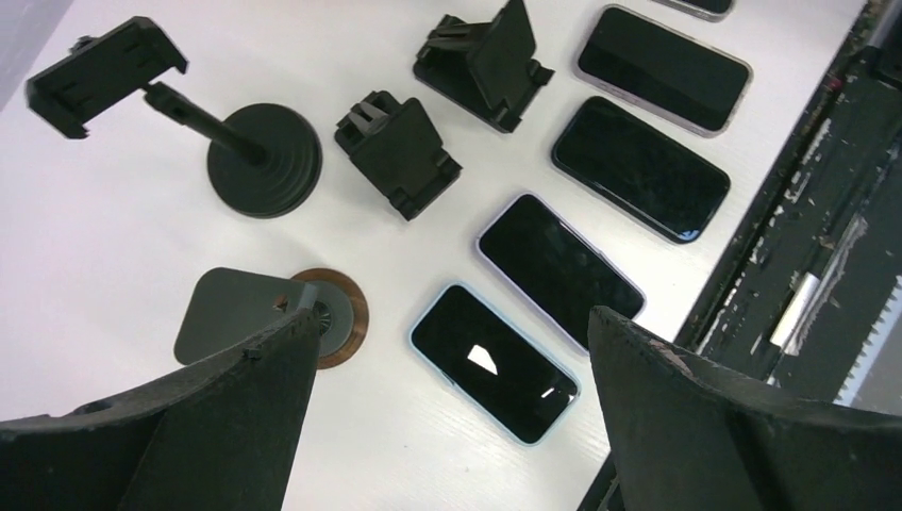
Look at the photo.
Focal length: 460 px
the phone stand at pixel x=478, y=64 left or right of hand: right
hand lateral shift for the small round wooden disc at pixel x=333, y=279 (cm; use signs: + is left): +11.4
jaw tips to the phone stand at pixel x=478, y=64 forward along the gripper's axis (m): 0.254
